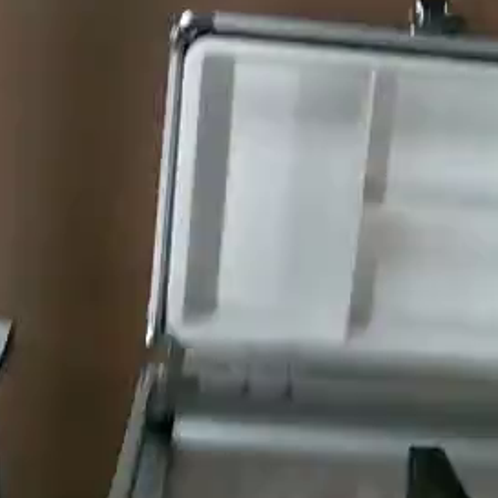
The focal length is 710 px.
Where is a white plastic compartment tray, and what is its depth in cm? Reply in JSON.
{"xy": [413, 207], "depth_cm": 34.8}
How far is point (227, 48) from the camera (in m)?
0.320
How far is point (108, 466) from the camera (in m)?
0.474
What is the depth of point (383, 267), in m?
0.349
